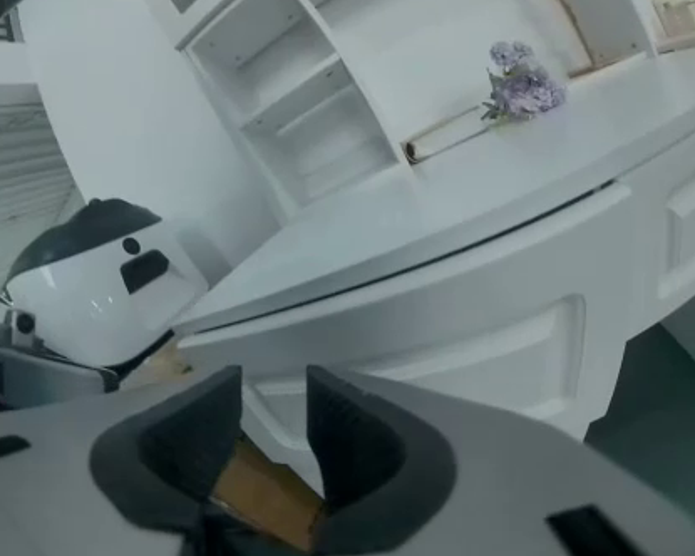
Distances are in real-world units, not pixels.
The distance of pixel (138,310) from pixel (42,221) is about 4408 mm.
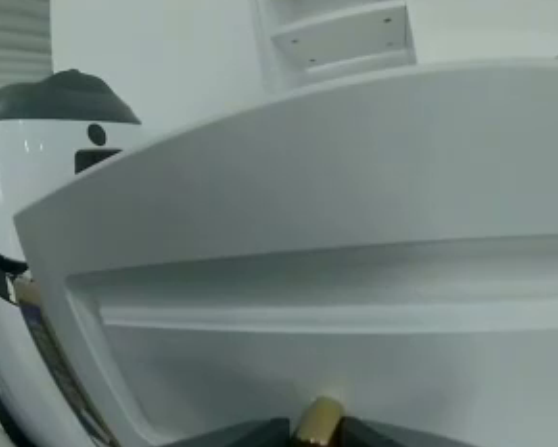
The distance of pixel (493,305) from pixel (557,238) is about 31 mm.
